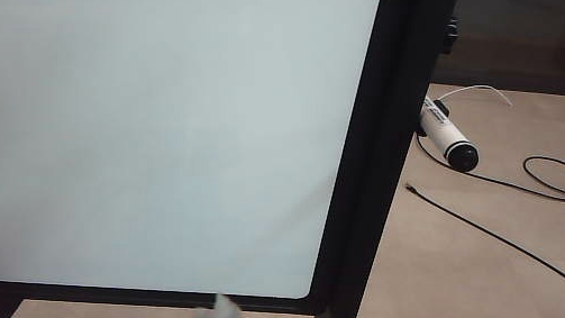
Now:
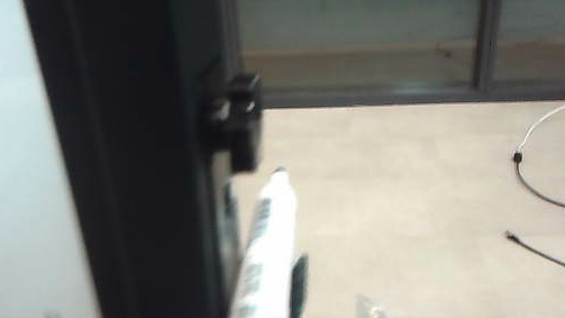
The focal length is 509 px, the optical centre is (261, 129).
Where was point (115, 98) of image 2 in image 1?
[430, 4]
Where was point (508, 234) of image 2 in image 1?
[407, 185]
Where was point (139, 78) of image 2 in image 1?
out of view
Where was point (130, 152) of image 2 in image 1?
[425, 27]
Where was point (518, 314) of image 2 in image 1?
[412, 245]
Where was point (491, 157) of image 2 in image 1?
hidden
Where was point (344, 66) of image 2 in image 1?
hidden
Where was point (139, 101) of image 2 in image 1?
[438, 7]
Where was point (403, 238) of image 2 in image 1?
hidden
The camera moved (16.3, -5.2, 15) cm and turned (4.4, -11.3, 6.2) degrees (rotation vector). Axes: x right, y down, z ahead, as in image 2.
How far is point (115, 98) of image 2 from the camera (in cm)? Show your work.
Same point in image 1: (430, 4)
Lens distortion: small
With the camera's turn undone = (430, 4) rotated by (-4.4, 11.3, -6.2) degrees = (532, 11)
Shift in x = 532 − 115 = 417 px
Pixels from centre = 532 − 261 = 271 px
Depth = (focal length × move right − pixels from centre × move ahead) / shift = (509 × 16.3 − 271 × 15) / 417 = (8296.7 − 4065) / 417 = 4231.7 / 417 = 10.1 cm
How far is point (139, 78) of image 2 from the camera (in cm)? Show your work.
Same point in image 1: out of view, so can't triangulate
Estimated depth ≈ 10.0 cm
